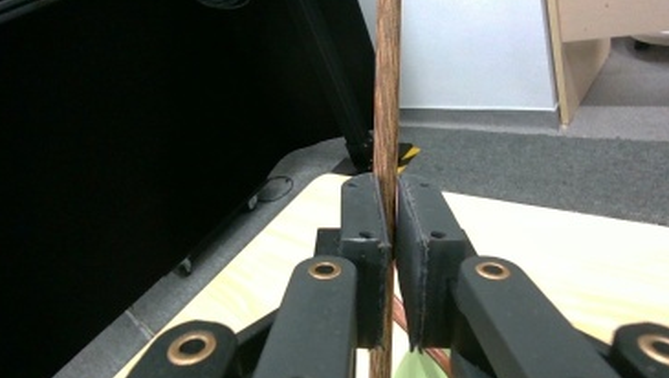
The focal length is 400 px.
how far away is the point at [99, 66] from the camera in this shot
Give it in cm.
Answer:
About 114.9 cm.
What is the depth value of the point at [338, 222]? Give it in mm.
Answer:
It's roughly 534 mm from the lens.
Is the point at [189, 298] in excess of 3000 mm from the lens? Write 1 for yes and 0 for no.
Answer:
0
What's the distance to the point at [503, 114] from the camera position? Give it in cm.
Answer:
Depth: 156.1 cm.
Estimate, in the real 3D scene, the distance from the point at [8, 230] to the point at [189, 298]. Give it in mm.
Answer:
roughly 614 mm
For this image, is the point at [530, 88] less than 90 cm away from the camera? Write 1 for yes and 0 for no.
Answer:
0
